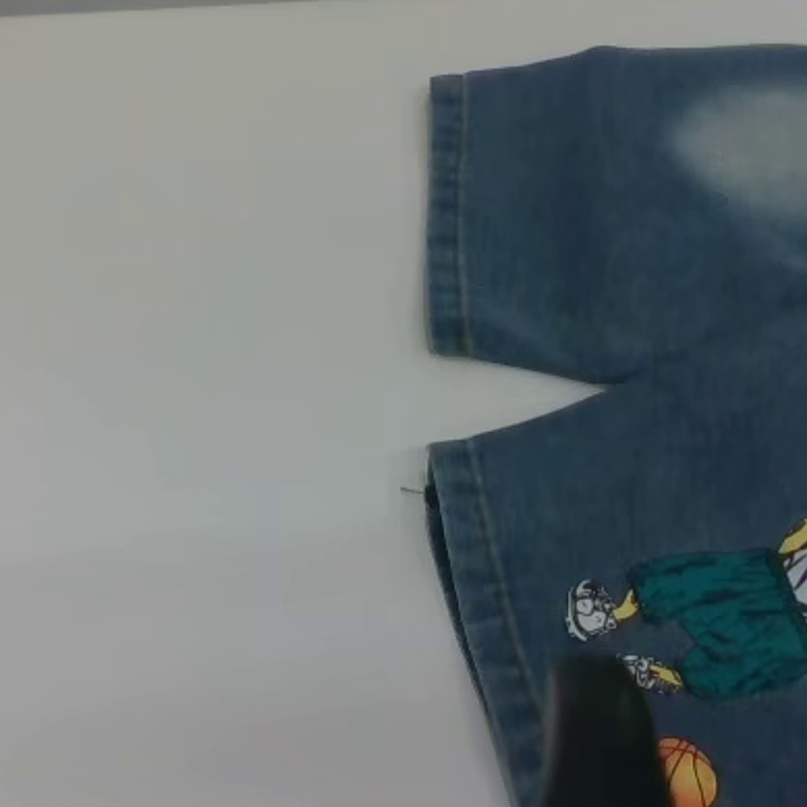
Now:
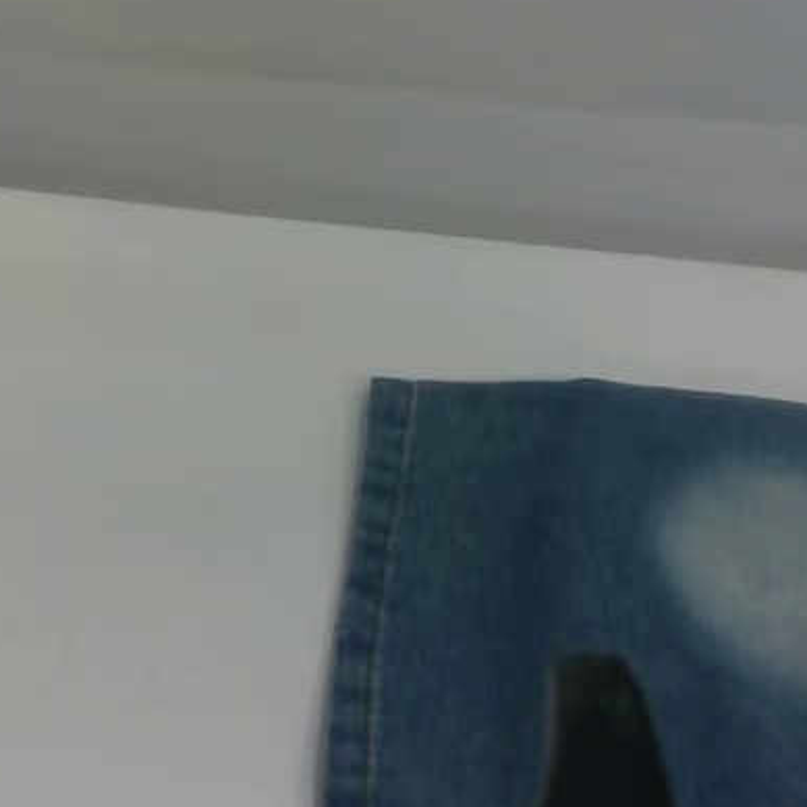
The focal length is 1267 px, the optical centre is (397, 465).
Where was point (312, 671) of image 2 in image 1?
[411, 260]
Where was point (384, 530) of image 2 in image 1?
[454, 170]
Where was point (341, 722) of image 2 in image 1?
[437, 282]
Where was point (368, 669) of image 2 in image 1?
[454, 252]
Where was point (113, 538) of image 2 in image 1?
[249, 199]
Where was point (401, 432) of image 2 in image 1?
[458, 108]
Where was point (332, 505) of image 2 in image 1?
[412, 161]
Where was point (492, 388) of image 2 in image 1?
[527, 72]
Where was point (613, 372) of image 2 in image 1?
[625, 52]
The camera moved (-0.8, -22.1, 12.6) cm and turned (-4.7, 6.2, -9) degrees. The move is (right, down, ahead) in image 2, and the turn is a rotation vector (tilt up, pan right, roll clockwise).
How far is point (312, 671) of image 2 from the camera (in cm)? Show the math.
Match in image 1: (411, 260)
Lens distortion: small
Corrected for the turn = (411, 260) rotated by (4.7, -6.2, 9) degrees = (314, 145)
Parallax in y = 145 − 671 = -526 px
Pixels from centre = 145 − 465 = -320 px
Depth = (focal length × move down − pixels from centre × move ahead) ÷ parallax = (1267 × (-22.1) − (-320) × 12.6) ÷ (-526) = (-28000.7 − (-4032)) ÷ (-526) = -23968.7 ÷ (-526) = 45.6 cm
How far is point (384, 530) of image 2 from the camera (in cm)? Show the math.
Match in image 1: (454, 170)
Lens distortion: small
Corrected for the turn = (454, 170) rotated by (4.7, -6.2, 9) degrees = (372, 61)
Parallax in y = 61 − 530 = -469 px
Pixels from centre = 61 − 465 = -404 px
Depth = (focal length × move down − pixels from centre × move ahead) ÷ parallax = (1267 × (-22.1) − (-404) × 12.6) ÷ (-469) = (-28000.7 − (-5090.4)) ÷ (-469) = -22910.3 ÷ (-469) = 48.8 cm
